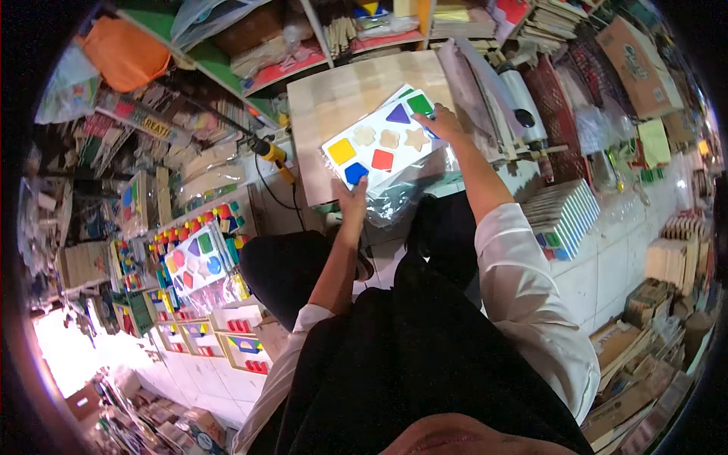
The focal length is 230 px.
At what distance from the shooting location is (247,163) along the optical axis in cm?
92.6

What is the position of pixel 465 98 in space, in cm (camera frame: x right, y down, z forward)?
(24.4, -35.4, 52.1)

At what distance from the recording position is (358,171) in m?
0.533

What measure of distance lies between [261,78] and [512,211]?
751 mm

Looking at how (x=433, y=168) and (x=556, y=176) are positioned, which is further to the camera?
(x=556, y=176)

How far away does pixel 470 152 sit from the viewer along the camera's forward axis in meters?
0.399

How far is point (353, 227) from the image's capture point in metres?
0.461

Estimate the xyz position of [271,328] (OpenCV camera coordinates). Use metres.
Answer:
(-0.414, 0.396, 0.814)

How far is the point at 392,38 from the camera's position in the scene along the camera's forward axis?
0.503 metres

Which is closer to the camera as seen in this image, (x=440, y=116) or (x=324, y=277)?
(x=324, y=277)

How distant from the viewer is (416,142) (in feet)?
1.754

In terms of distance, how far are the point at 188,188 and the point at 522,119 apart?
125.7 centimetres

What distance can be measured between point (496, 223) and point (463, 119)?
15.57 inches

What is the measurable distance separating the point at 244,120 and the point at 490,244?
1105 mm

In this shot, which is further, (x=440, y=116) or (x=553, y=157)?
(x=553, y=157)

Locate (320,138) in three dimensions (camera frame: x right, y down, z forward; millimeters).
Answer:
(-145, -244, 580)

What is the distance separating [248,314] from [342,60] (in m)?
1.139

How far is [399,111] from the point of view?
1.731 ft

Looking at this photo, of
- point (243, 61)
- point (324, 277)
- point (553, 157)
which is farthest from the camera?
point (553, 157)

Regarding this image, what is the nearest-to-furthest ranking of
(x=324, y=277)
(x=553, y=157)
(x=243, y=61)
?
(x=324, y=277), (x=243, y=61), (x=553, y=157)

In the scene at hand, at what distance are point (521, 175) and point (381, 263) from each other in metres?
0.731

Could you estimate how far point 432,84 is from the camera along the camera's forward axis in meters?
0.560

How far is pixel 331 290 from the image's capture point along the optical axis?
0.402 m
